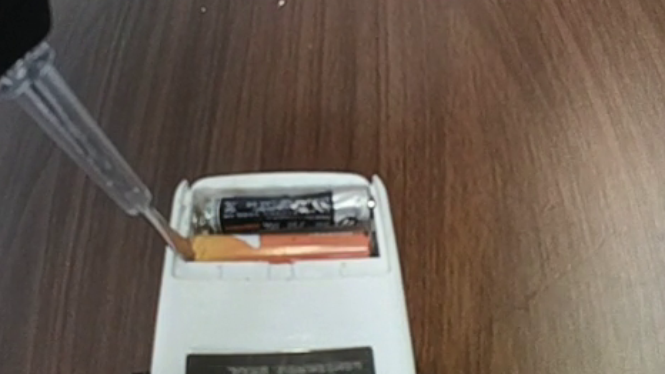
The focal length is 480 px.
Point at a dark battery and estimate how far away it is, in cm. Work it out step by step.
Pixel: (338, 209)
Endpoints: (194, 213), (371, 208)
Size in the image = √((371 - 194)² + (213 - 208)²) = 177 px
Physical size ≈ 4.4 cm
Depth = focal length · physical size / size in the image = 480 · 4.4 / 177 = 11.9 cm
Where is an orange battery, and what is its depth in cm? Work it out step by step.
Pixel: (277, 249)
Endpoints: (193, 250), (370, 247)
Size in the image = √((370 - 193)² + (250 - 247)²) = 177 px
Physical size ≈ 4.1 cm
Depth = focal length · physical size / size in the image = 480 · 4.1 / 177 = 11.1 cm
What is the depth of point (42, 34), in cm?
6.1
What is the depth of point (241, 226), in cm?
11.7
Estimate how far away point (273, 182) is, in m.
0.12
